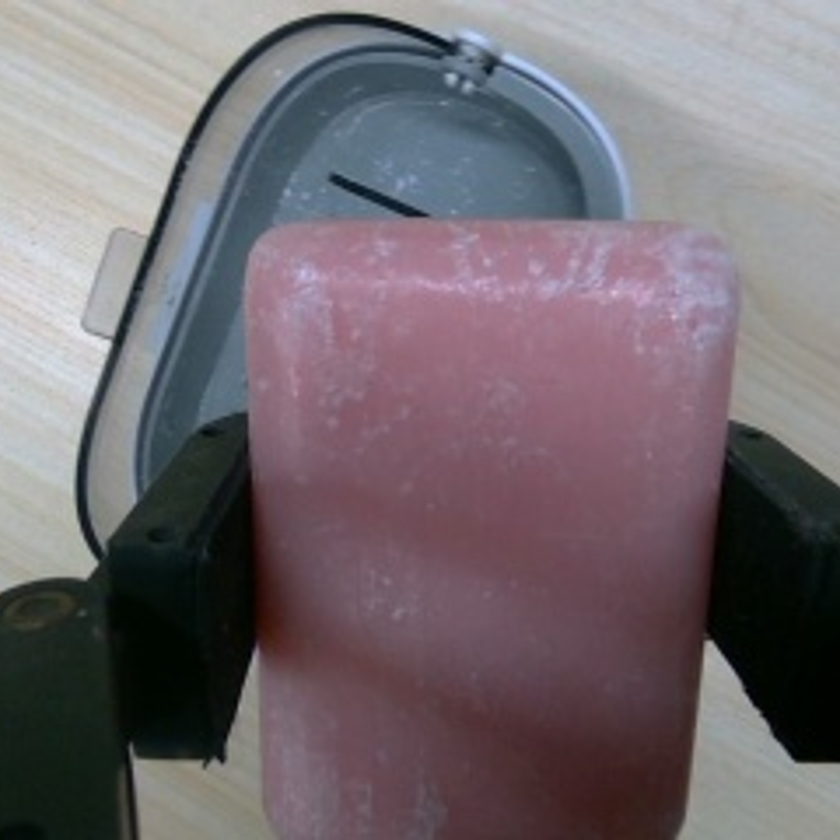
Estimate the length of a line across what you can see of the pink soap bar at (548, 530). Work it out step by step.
Actual size ≈ 4.7 cm
Edges: (260, 530), (712, 530)
Apparent size = 712 - 260 = 452 px
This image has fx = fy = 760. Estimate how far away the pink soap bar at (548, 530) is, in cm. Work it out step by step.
Distance from the camera = focal length * actual size / apparent size = 760 * 4.7 / 452 = 7.9 cm
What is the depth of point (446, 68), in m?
0.147
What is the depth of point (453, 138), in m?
0.156
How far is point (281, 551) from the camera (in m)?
0.081
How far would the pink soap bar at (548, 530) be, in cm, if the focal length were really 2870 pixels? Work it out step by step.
Distance from the camera = focal length * actual size / apparent size = 2870 * 4.7 / 452 = 29.8 cm
